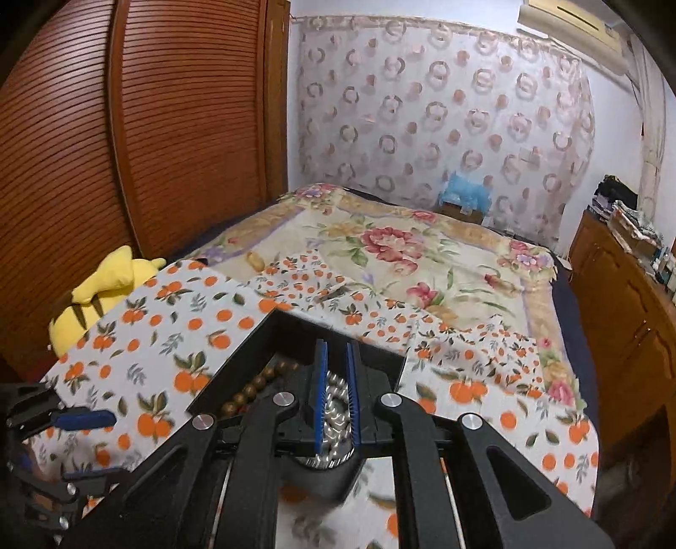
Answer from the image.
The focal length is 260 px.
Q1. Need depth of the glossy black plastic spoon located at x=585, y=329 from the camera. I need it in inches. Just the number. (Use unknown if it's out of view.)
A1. unknown

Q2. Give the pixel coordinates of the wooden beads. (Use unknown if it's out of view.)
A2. x=250, y=389

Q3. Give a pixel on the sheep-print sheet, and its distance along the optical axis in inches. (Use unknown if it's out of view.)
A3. unknown

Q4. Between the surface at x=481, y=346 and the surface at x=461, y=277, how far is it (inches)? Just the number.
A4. 15.3

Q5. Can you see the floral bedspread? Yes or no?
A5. yes

